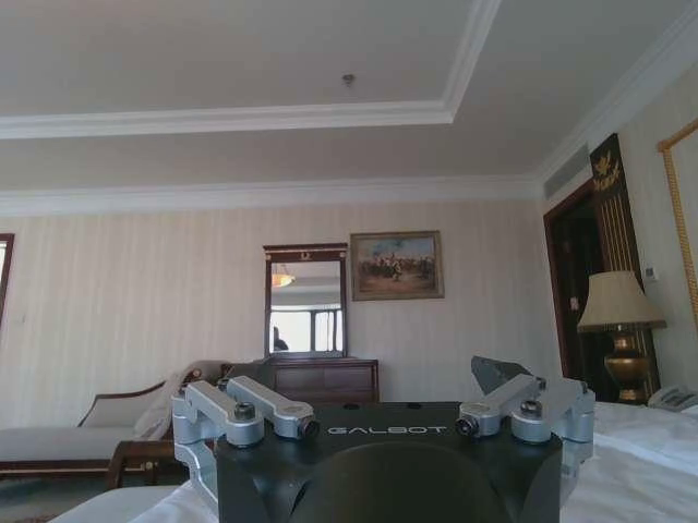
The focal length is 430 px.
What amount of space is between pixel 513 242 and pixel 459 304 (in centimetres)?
76.5

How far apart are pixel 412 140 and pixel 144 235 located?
2.562m

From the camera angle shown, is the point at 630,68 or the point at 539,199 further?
the point at 539,199

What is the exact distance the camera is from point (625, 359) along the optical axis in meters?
2.349

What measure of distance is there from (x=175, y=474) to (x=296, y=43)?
3.268 m

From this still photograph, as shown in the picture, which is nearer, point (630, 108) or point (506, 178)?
point (630, 108)

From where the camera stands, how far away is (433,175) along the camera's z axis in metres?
3.958

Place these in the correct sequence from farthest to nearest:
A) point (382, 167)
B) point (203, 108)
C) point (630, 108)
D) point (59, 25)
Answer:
point (382, 167), point (203, 108), point (630, 108), point (59, 25)

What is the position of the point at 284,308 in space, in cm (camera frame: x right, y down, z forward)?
(-58.0, 35.9, 375.0)

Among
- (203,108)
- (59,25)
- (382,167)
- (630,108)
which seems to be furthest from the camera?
(382,167)

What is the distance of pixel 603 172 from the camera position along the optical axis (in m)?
2.899

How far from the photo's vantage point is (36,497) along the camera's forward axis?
2.960 m

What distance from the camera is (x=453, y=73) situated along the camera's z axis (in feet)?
8.900

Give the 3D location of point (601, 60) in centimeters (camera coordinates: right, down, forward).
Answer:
(145.4, -120.4, 247.2)

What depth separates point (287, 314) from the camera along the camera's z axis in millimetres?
3741

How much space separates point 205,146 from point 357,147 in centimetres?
116.7

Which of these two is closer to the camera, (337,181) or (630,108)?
(630,108)

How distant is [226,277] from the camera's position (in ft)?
12.670

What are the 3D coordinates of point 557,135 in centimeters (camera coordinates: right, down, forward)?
(159.6, -102.0, 329.5)

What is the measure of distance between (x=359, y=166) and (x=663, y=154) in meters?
2.150

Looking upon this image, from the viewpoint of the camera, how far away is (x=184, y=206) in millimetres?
4005

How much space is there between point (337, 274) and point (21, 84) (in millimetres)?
2561

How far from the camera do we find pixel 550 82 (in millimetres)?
2648
